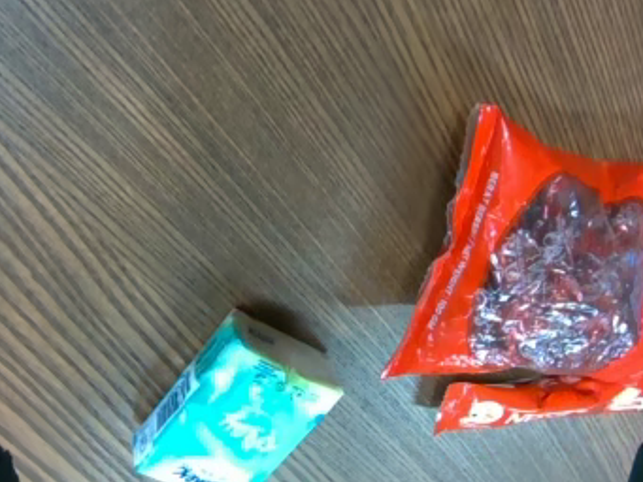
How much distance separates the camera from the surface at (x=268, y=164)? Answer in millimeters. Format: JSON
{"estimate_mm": 218}
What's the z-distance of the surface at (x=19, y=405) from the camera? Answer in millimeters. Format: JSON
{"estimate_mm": 241}
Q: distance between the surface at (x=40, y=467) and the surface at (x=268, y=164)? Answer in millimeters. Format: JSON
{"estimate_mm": 164}
